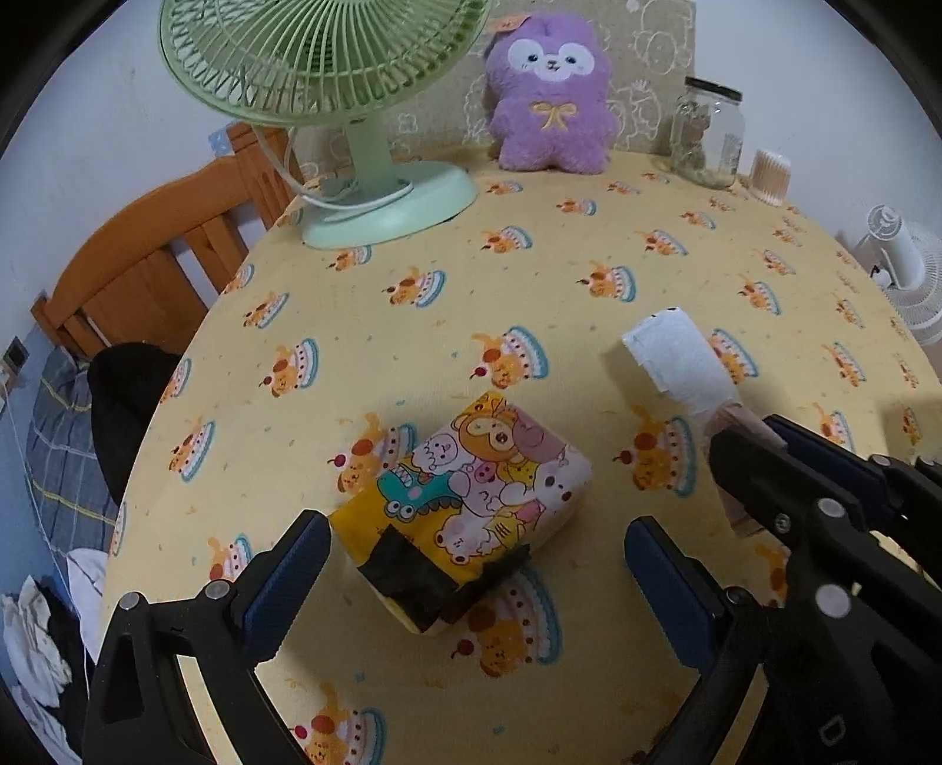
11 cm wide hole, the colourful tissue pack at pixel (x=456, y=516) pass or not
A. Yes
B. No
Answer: A
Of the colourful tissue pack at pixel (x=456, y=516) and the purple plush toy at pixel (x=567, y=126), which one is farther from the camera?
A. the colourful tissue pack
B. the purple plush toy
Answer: B
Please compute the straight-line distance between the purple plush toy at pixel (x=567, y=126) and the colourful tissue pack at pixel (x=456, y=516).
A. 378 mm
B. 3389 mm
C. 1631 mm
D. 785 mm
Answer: A
